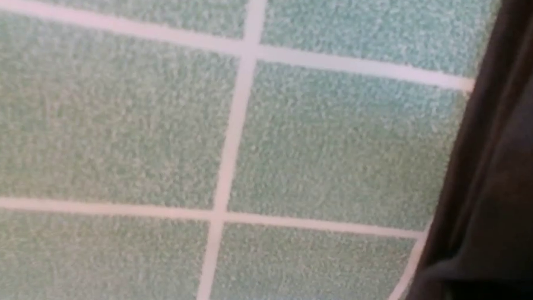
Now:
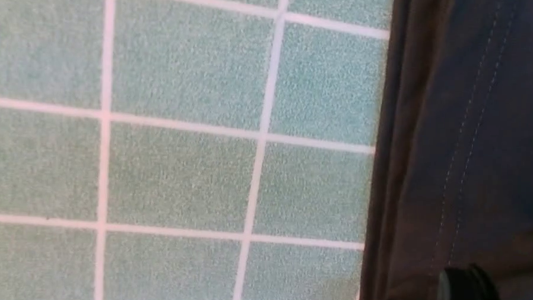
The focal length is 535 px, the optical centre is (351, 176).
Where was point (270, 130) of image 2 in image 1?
out of view
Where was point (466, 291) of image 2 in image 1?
on the gripper
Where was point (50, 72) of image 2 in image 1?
out of view
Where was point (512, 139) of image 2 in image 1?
out of view
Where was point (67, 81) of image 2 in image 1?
out of view
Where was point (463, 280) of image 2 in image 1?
on the gripper
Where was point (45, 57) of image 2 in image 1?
out of view
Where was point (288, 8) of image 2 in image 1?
out of view
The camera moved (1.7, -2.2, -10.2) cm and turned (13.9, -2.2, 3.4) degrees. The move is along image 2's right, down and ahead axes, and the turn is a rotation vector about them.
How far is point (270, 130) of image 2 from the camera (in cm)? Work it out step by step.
Same point in image 1: out of view, so can't triangulate
Depth ≈ 17.5 cm
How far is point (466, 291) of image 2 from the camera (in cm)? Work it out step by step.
Same point in image 1: it moves with the camera, so can't triangulate
Depth ≈ 10.3 cm
